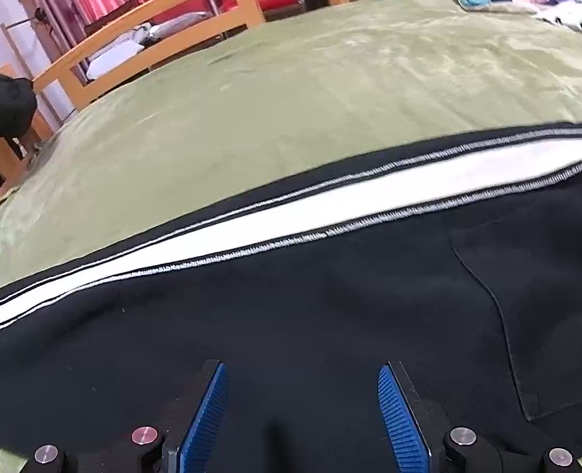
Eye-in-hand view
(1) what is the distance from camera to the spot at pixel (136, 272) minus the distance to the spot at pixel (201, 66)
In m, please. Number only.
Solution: -0.548
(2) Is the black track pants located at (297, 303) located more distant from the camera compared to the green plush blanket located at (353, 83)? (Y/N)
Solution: N.
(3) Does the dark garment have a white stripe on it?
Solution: Yes, it does.
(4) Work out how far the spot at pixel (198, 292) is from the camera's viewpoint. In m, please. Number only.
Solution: 0.261
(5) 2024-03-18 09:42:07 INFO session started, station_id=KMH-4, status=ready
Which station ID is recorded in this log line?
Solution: The station ID is KMH-4.
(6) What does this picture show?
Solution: A black garment with a white stripe is spread out on a green, soft-looking surface, with parts of a gripper at the bottom edge.
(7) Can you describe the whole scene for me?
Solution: A black piece of clothing with a white stripe and pale stitched edging lies across a green cover that looks like bedding. Wooden rails and something reddish-pink are visible in the background. Dark gripper parts with blue strips reach in from the bottom of the view.
